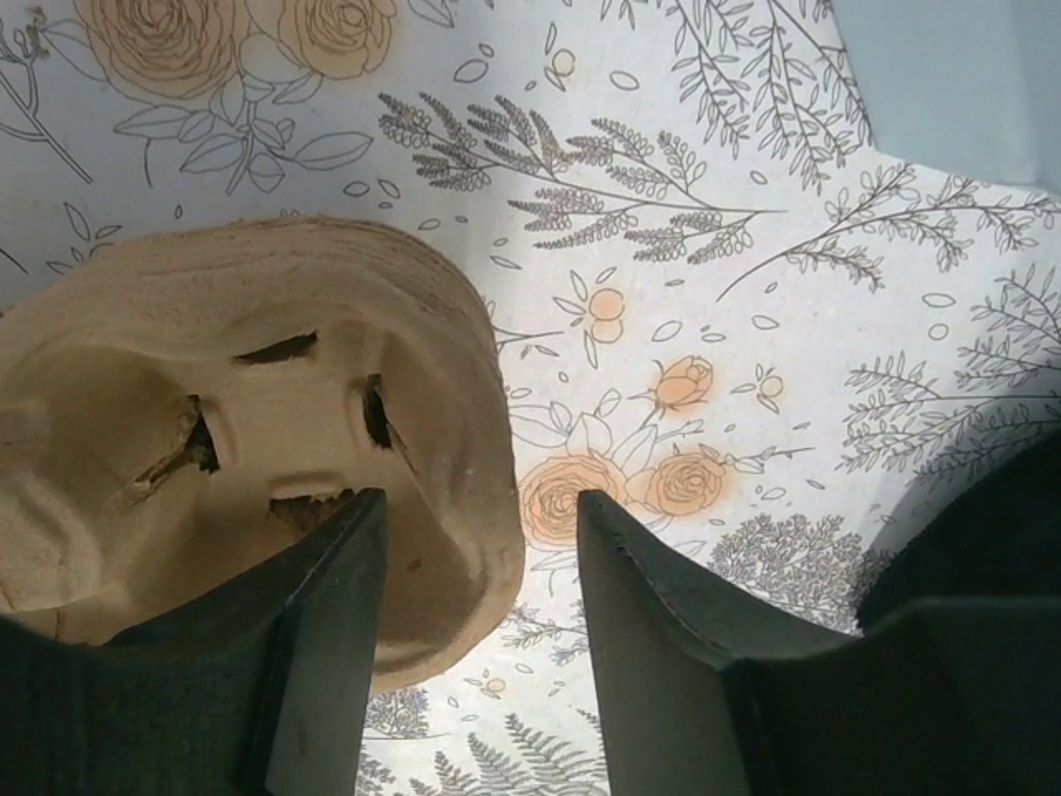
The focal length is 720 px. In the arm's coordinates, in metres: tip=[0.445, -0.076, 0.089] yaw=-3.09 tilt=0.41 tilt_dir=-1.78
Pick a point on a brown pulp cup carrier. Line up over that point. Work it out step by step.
Brown pulp cup carrier: pixel (60, 463)
Spot straight below the gripper: (485, 495)
Gap right in the picture ≈ -0.087 m
Gap up in the picture ≈ 0.006 m
Picture right, in the arm's axes = (cos(yaw), sin(yaw)) = (cos(-3.09), sin(-3.09)) = (-0.999, -0.052)
Picture up, in the arm's axes = (-sin(yaw), cos(yaw)) = (0.052, -0.999)
Move = gap right * picture right + gap up * picture up = -0.087 * (-0.999, -0.052) + 0.006 * (0.052, -0.999) = (0.087, -0.001) m
Goal = tip + move = (0.445, -0.076) + (0.087, -0.001) = (0.532, -0.077) m
Length of the move = sqrt(0.087^2 + (-0.001)^2) = 0.087 m
Lined up before the move (within 0.02 m)? 0.087 >= 0.02, so no
